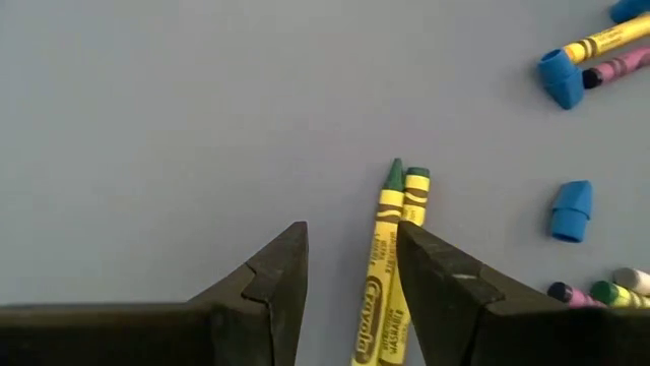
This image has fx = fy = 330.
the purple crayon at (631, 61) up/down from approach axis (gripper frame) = 0.054 meters up.
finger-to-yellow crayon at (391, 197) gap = 0.023 meters.
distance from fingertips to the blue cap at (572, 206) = 0.085 meters.
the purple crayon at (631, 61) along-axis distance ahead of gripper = 0.048 meters.
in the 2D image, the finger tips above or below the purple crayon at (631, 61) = Below.
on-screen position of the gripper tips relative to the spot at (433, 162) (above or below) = Below.
